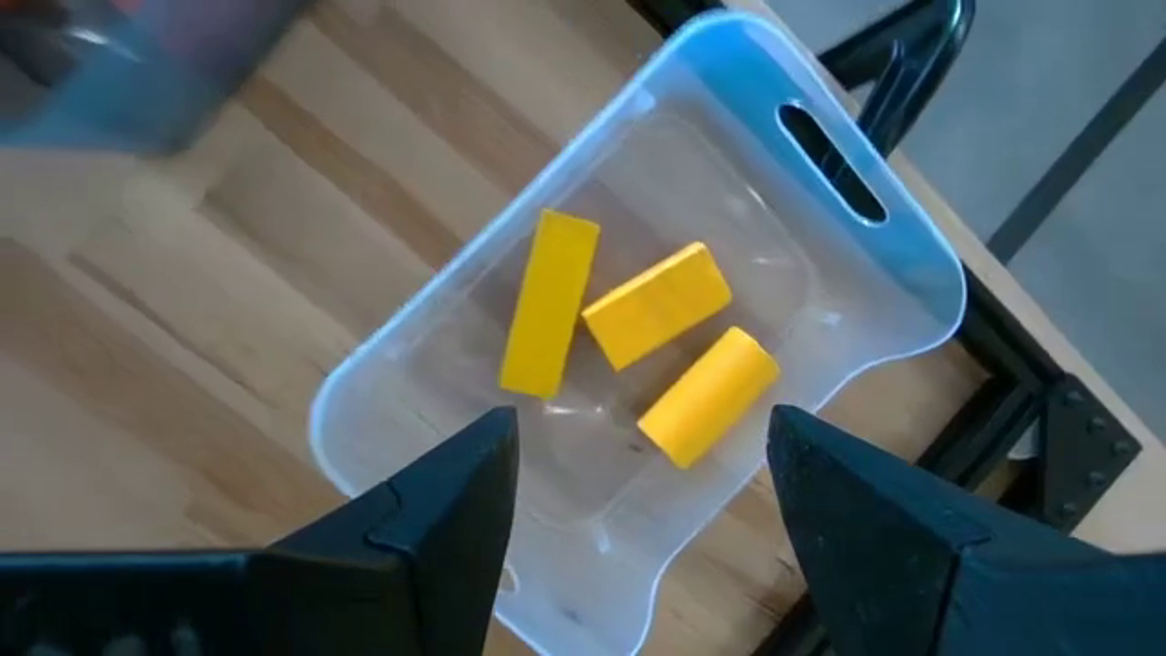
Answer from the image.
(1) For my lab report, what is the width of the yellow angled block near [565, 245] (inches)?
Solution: 1.0 in
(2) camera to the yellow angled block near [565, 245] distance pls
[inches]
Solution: 9.6 in
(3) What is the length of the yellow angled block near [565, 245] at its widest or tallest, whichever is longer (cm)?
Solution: 7.5 cm
